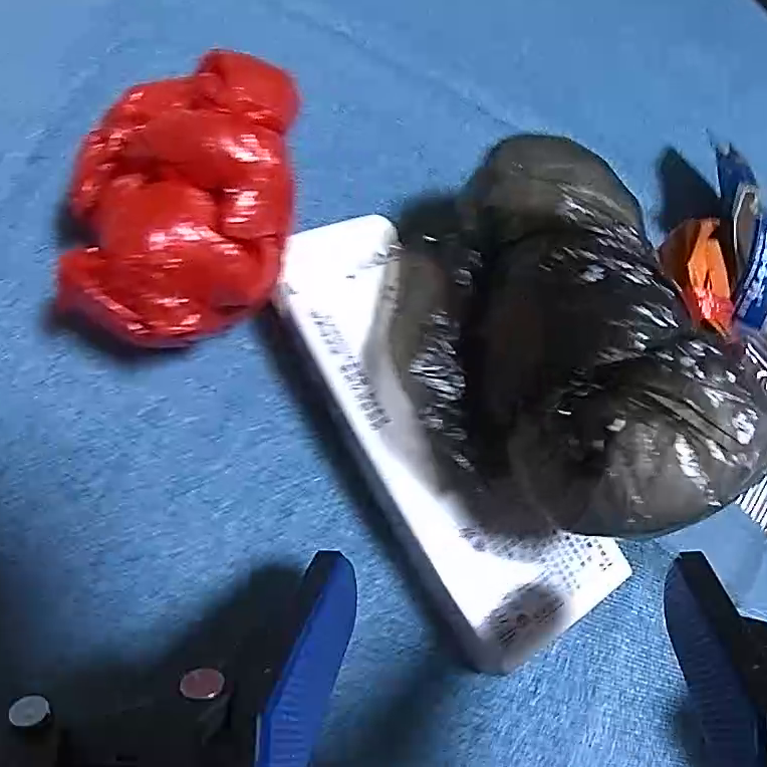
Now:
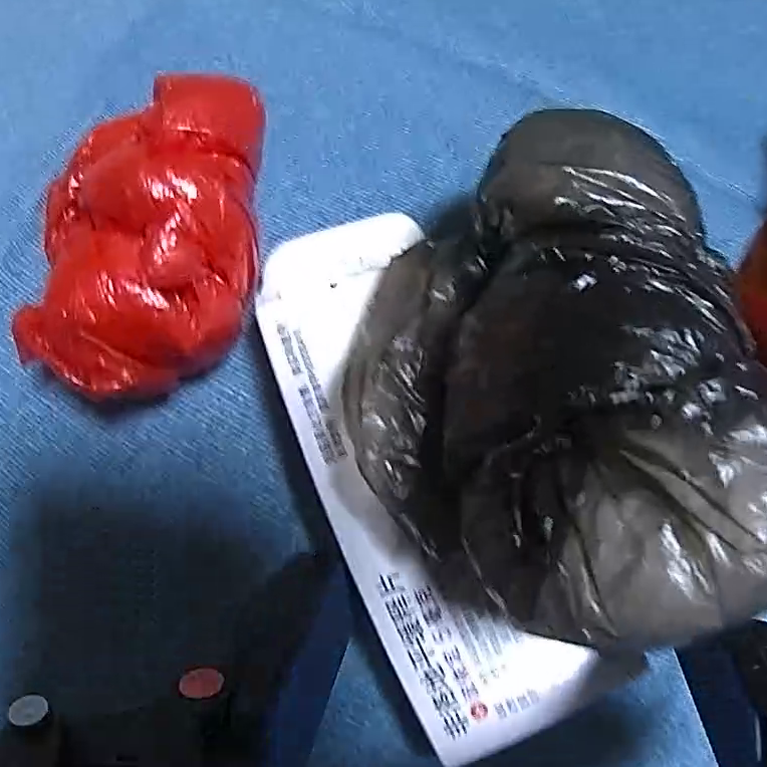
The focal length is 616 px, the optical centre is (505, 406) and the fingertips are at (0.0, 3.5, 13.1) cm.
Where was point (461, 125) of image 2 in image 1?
[424, 136]
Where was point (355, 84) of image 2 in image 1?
[328, 88]
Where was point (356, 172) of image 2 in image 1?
[344, 168]
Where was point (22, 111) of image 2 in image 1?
out of view
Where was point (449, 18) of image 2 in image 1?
[403, 35]
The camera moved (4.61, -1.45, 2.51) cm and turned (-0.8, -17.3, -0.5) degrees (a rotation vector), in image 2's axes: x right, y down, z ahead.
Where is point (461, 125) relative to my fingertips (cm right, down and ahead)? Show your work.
Match in image 1: (424, 136)
Lens distortion: large, but it has little effect on this depth
Without the rotation = (424, 136) rotated by (0.8, 17.3, 0.5) degrees = (614, 124)
Shift in x = 614 - 461 = 153 px
Pixels from centre = 614 - 505 = 109 px
Depth = (focal length * move right - pixels from centre * move ahead) / shift = (616 * 4.61 - 109 * 2.51) / 153 = (2839.76 - 273.59) / 153 = 2566.17 / 153 = 16.8 cm
Right of the camera: about -1.3 cm
Down from the camera: about -8.3 cm
From the fingertips = (right, down, depth) - fingertips = (-1.3, -8.3, 16.8) - (0.0, 3.5, 13.1) = (-1.3, -11.8, 3.7) cm
Between the fingers? no
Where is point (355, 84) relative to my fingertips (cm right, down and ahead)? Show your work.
Match in image 1: (328, 88)
Lens distortion: large, but it has little effect on this depth
Without the rotation = (328, 88) rotated by (0.8, 17.3, 0.5) degrees = (521, 89)
Shift in x = 521 - 355 = 166 px
Pixels from centre = 521 - 505 = 16 px
Depth = (focal length * move right - pixels from centre * move ahead) / shift = (616 * 4.61 - 16 * 2.51) / 166 = (2839.76 - 40.16) / 166 = 2799.6 / 166 = 16.9 cm
Right of the camera: about -4.6 cm
Down from the camera: about -10.0 cm
From the fingertips = (right, down, depth) - fingertips = (-4.6, -10.0, 16.9) - (0.0, 3.5, 13.1) = (-4.6, -13.5, 3.8) cm
Between the fingers? no
